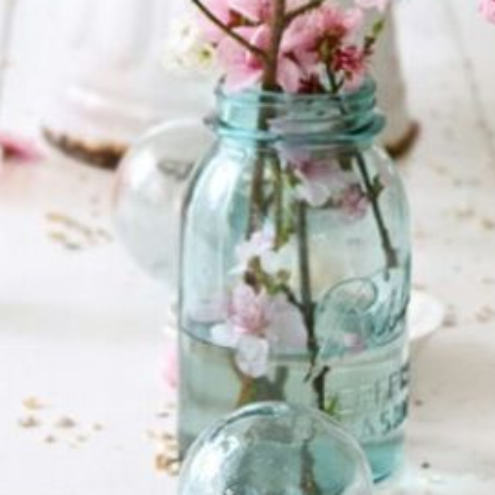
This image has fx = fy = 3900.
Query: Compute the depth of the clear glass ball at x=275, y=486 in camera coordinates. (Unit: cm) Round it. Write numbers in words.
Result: One hundred sixty-one centimetres
